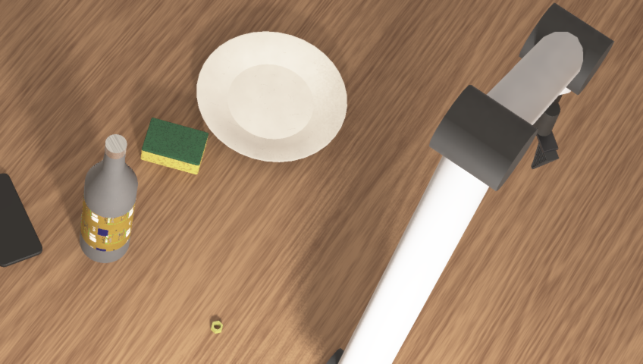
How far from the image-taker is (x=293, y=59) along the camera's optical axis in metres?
2.95

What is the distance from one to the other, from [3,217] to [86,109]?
235mm

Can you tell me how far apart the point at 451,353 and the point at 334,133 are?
1.320ft

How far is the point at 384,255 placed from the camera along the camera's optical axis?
2.81 m

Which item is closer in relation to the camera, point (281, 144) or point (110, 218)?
point (110, 218)

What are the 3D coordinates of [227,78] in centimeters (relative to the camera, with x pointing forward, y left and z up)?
(291.3, 15.1, 16.7)

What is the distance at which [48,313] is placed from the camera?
2677 mm

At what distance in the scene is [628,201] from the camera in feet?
9.61

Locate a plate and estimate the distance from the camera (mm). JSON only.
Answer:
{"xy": [271, 96], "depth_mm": 2913}

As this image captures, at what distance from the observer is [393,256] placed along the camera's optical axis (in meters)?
2.29

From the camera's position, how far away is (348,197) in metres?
2.85

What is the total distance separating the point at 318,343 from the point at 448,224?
606 millimetres

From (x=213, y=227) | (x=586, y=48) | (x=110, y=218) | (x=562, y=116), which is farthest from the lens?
(x=562, y=116)

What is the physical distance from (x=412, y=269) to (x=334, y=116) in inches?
26.95

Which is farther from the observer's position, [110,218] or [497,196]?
[497,196]

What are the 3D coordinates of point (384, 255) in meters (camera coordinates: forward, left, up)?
(2.812, -0.098, -0.114)

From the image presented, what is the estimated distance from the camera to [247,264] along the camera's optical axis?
108.95 inches

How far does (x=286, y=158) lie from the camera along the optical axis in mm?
2844
